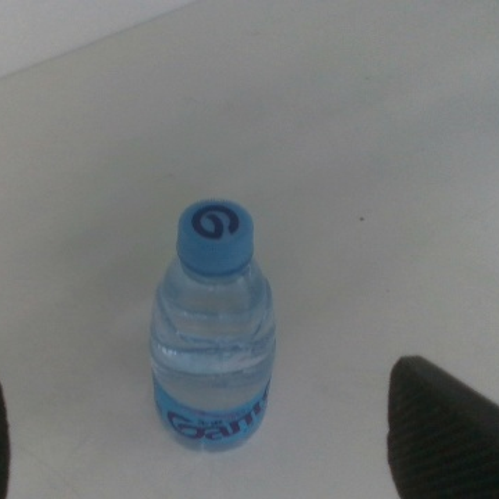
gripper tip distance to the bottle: 17 centimetres
